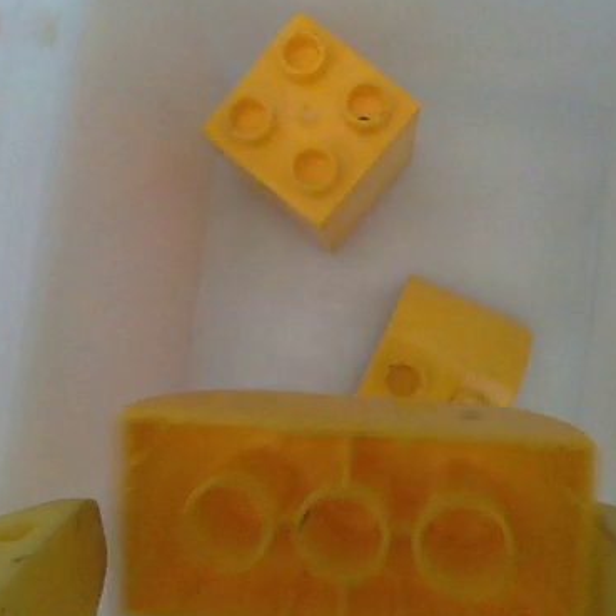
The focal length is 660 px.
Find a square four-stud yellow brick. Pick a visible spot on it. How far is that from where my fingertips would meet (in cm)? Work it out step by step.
Where the fingertips would meet: pixel (336, 535), depth ≈ 9.4 cm
Square four-stud yellow brick: pixel (311, 126), depth ≈ 13.0 cm
Ahead = object depth − fingertip depth = 13.0 − 9.4 = 3.6 cm
Right of the fingertips ≈ -0.5 cm
Down from the fingertips ≈ -6.8 cm
Straight-line distance = √(ahead² + right² + down²) = √(3.6² + (-0.5)² + (-6.8)²) = 7.7 cm
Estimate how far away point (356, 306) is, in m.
0.16
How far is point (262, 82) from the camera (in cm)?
13.0
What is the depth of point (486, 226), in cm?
16.2
